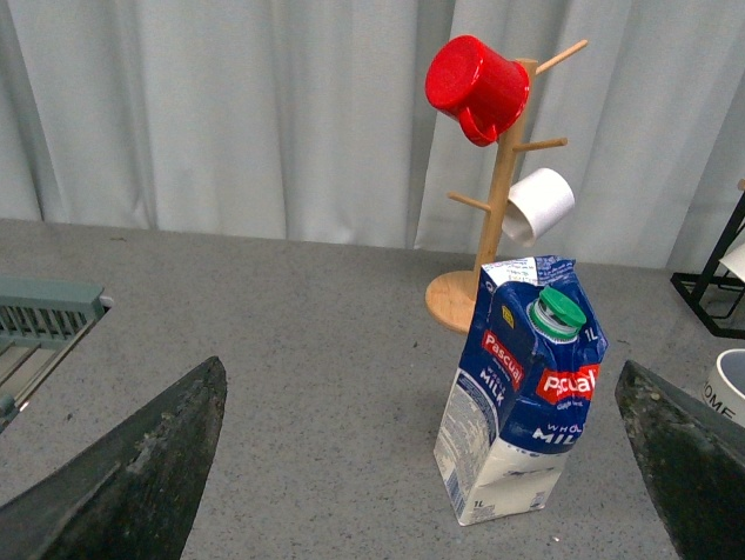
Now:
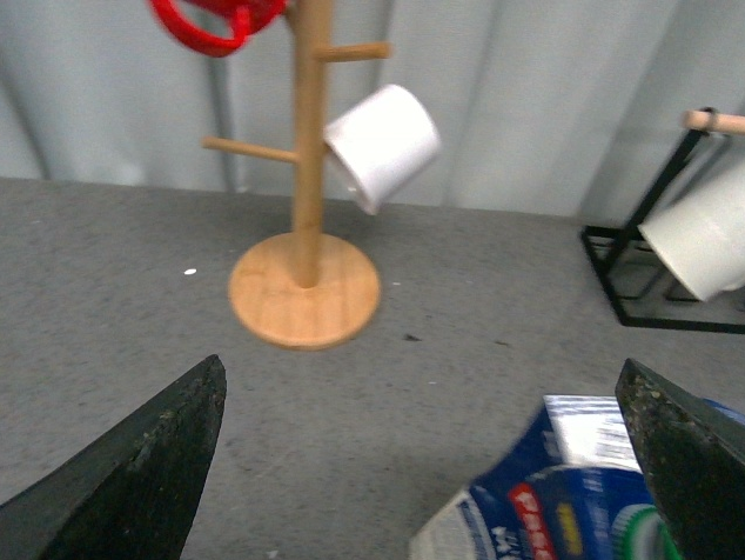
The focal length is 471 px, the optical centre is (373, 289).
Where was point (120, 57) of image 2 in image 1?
[359, 160]
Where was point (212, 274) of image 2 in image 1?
[410, 294]
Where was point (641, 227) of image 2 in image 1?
[719, 260]
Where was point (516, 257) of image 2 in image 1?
[622, 292]
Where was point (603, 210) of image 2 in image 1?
[685, 264]
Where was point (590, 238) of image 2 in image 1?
[680, 281]
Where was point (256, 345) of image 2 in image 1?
[451, 333]
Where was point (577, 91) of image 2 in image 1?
[659, 174]
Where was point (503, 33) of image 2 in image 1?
[604, 139]
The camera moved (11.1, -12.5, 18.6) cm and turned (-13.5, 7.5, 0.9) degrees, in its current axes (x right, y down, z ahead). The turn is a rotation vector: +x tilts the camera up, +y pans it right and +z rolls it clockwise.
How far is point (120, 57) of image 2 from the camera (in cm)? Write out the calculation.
Same point in image 1: (359, 160)
Lens distortion: small
Without the rotation = (359, 160) rotated by (13.5, -7.5, -0.9) degrees = (289, 28)
Parallax in x = 289 - 120 = 169 px
Pixels from centre = 289 - 373 = -84 px
Depth = (focal length × move right - pixels from centre × move ahead) / parallax = (471 × 11.1 - (-84) × 18.6) / 169 = (5228.1 - (-1562.4)) / 169 = 6790.5 / 169 = 40.2 cm
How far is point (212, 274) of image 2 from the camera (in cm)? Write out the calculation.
Same point in image 1: (410, 294)
Lens distortion: small
Without the rotation = (410, 294) rotated by (13.5, -7.5, -0.9) degrees = (347, 181)
Parallax in x = 347 - 212 = 135 px
Pixels from centre = 347 - 373 = -26 px
Depth = (focal length × move right - pixels from centre × move ahead) / parallax = (471 × 11.1 - (-26) × 18.6) / 135 = (5228.1 - (-483.6)) / 135 = 5711.7 / 135 = 42.3 cm
